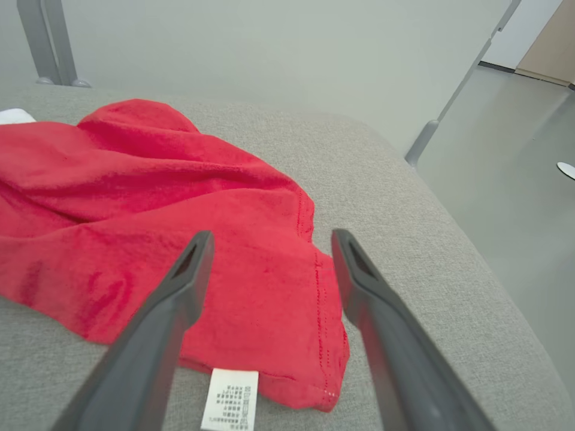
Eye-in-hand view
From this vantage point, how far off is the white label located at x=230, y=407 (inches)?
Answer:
5.6 in
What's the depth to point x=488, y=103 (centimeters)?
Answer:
232.1 cm
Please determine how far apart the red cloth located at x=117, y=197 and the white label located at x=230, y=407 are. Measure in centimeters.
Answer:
15.3 cm
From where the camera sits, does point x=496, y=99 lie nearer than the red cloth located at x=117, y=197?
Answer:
No
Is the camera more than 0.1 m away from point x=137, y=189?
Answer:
Yes
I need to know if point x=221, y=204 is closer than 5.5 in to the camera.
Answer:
No
